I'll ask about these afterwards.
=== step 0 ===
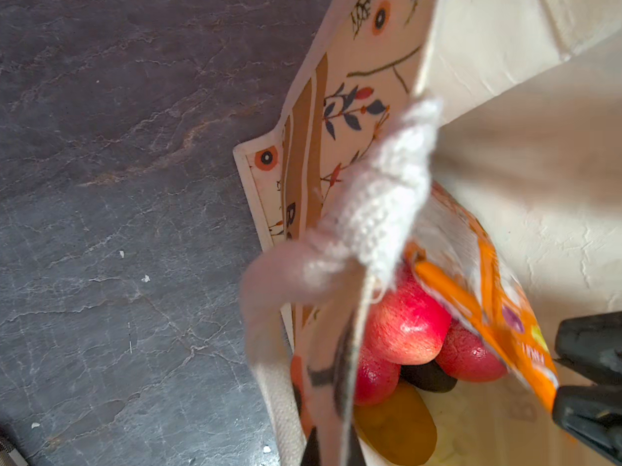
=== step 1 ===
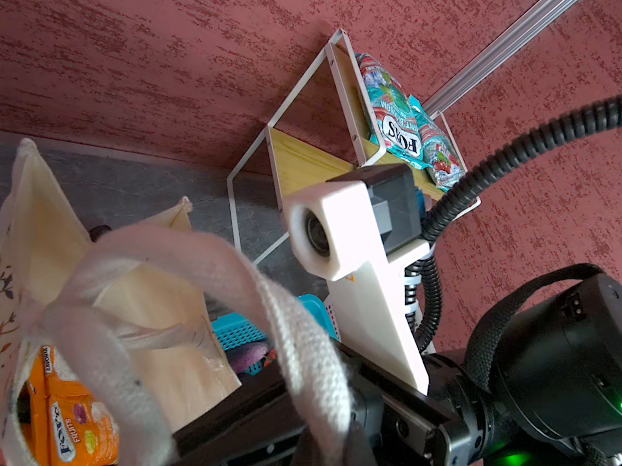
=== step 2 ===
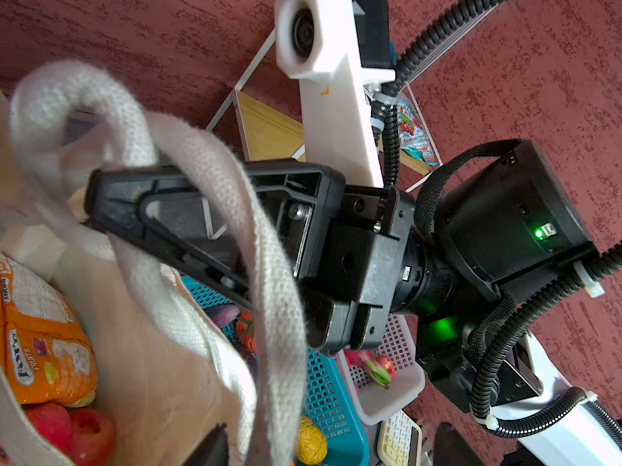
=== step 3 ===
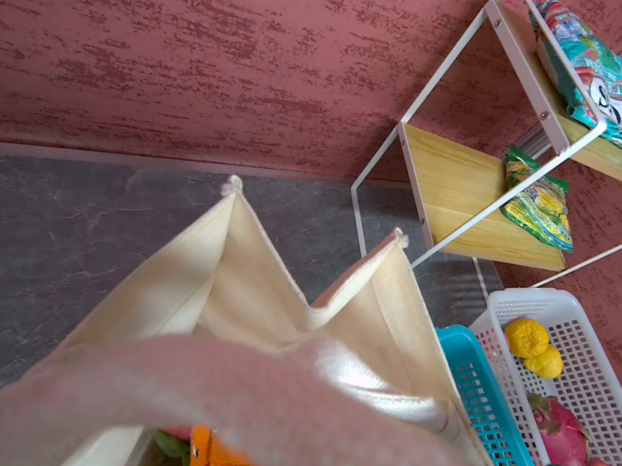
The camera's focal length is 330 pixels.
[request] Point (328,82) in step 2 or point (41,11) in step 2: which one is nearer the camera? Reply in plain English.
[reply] Pretty sure it's point (328,82) in step 2.
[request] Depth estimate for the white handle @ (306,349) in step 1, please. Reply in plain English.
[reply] I'd estimate 8.6 centimetres.
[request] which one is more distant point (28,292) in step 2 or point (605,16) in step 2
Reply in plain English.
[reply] Point (605,16) in step 2 is the more distant one.
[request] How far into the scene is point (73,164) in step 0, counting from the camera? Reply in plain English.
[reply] About 31.4 centimetres from the camera.
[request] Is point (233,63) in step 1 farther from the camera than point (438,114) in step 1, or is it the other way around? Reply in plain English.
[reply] Probably point (438,114) in step 1.
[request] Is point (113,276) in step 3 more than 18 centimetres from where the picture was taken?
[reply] yes
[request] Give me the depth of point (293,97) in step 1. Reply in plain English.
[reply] That's 56.8 centimetres.
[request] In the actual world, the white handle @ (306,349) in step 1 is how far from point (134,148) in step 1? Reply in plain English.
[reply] roughly 62.4 centimetres
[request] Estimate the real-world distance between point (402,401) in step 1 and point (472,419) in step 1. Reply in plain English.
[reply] That's roughly 5.6 centimetres.
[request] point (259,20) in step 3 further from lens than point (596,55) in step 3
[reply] yes
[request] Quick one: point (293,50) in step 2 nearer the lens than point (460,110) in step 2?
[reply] yes
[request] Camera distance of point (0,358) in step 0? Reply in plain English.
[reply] It's 28.3 centimetres away.
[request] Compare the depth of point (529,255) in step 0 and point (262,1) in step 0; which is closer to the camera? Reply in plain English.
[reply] Point (529,255) in step 0 is closer.
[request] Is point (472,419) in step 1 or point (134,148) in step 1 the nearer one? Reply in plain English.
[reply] It looks like point (472,419) in step 1 is nearer.
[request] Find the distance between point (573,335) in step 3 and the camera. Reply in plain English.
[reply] 58.1 centimetres from the camera.
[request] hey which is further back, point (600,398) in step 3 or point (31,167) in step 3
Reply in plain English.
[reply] Point (600,398) in step 3 lies farther out.
